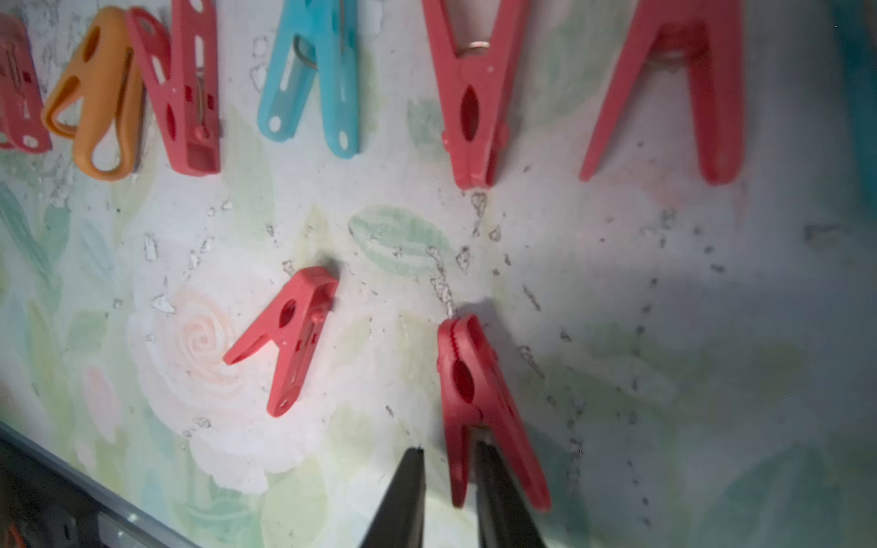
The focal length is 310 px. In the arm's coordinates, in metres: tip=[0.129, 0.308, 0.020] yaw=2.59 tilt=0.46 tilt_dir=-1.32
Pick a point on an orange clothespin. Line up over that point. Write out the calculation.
Orange clothespin: pixel (102, 78)
Spot straight below the gripper: (444, 459)
Offset right in the image ≈ -0.130 m
Offset up in the image ≈ 0.116 m
Image right, in the arm's axes = (cos(yaw), sin(yaw)) = (cos(2.59), sin(2.59)) = (-0.852, 0.524)
Image up, in the arm's axes = (-sin(yaw), cos(yaw)) = (-0.524, -0.852)
Move = offset right · image right + offset up · image up = -0.130 · (-0.852, 0.524) + 0.116 · (-0.524, -0.852) = (0.050, -0.167) m
Target = tip + move = (0.129, 0.308) + (0.050, -0.167) = (0.179, 0.141) m
Length of the move = √(0.050² + (-0.167)²) = 0.174 m
Lined up to begin with (within 0.02 m)? 0.174 ≥ 0.02, so no
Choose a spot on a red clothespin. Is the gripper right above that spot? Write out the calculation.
Red clothespin: pixel (290, 322)
Spot straight below the gripper: (444, 459)
Offset right in the image ≈ -0.052 m
Offset up in the image ≈ 0.037 m
Image right, in the arm's axes = (cos(yaw), sin(yaw)) = (cos(2.59), sin(2.59)) = (-0.852, 0.524)
Image up, in the arm's axes = (-sin(yaw), cos(yaw)) = (-0.524, -0.852)
Move = offset right · image right + offset up · image up = -0.052 · (-0.852, 0.524) + 0.037 · (-0.524, -0.852) = (0.025, -0.059) m
Target = tip + move = (0.129, 0.308) + (0.025, -0.059) = (0.154, 0.249) m
Length of the move = √(0.025² + (-0.059)²) = 0.064 m
Lined up (within 0.02 m)? 0.064 ≥ 0.02, so no
